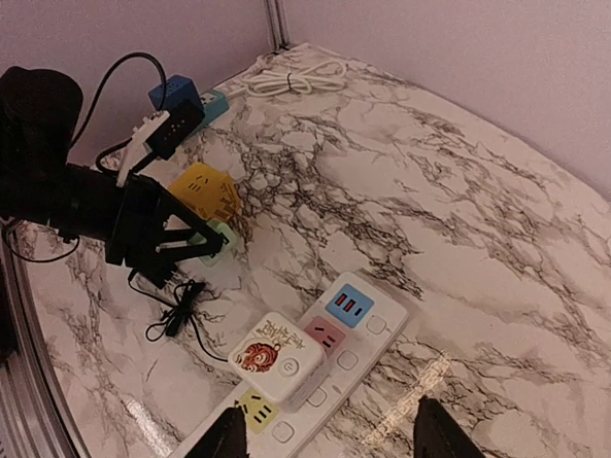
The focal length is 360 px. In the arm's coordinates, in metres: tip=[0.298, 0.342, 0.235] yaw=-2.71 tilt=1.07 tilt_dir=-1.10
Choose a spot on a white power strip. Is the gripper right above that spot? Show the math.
White power strip: at (278, 434)
Spot straight below the gripper: (343, 449)
Gap right in the image ≈ -0.053 m
Gap up in the image ≈ 0.012 m
Image right, in the arm's axes = (cos(yaw), sin(yaw)) = (cos(-2.71), sin(-2.71)) = (-0.908, -0.418)
Image up, in the arm's axes = (-sin(yaw), cos(yaw)) = (0.418, -0.908)
Move = gap right * image right + gap up * image up = -0.053 * (-0.908, -0.418) + 0.012 * (0.418, -0.908) = (0.053, 0.011) m
Goal = tip + move = (0.298, 0.342) + (0.053, 0.011) = (0.351, 0.353) m
Length of the move = sqrt(0.053^2 + 0.011^2) = 0.054 m
Lined up (within 0.02 m)? 0.054 >= 0.02, so no
